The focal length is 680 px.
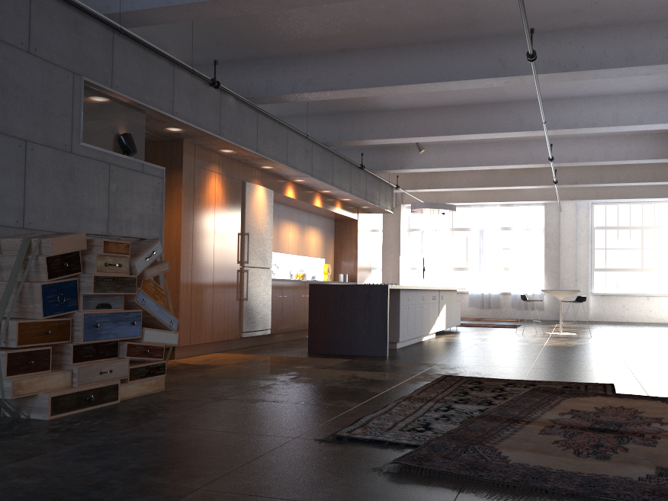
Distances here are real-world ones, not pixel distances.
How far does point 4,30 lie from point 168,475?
12.5 ft

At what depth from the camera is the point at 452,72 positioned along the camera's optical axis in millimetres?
8312

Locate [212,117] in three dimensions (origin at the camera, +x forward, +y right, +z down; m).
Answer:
(8.15, -1.45, -1.58)

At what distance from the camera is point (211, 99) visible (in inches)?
320

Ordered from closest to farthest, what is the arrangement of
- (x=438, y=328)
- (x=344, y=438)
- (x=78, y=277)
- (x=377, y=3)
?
1. (x=344, y=438)
2. (x=78, y=277)
3. (x=377, y=3)
4. (x=438, y=328)

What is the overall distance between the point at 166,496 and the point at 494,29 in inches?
265

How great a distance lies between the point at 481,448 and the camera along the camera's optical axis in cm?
362

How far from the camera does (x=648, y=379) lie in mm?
6890

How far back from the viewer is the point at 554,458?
343 centimetres

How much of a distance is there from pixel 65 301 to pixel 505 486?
3.34m

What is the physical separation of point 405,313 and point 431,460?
7.05m

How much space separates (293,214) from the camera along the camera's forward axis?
1301cm

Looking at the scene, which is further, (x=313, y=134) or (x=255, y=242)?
(x=313, y=134)

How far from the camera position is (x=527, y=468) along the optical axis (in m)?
3.25

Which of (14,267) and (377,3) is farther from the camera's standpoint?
(377,3)

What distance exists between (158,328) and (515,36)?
5347mm

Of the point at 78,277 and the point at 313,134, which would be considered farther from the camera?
the point at 313,134

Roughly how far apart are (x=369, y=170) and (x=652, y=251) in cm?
1154

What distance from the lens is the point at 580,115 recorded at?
10511mm

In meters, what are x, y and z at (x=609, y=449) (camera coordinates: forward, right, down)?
(3.64, 1.52, 1.10)

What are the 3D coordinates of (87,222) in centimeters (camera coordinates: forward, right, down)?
(609, -219, -25)

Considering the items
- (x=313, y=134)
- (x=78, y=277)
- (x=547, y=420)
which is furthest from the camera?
(x=313, y=134)

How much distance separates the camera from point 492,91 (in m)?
10.4
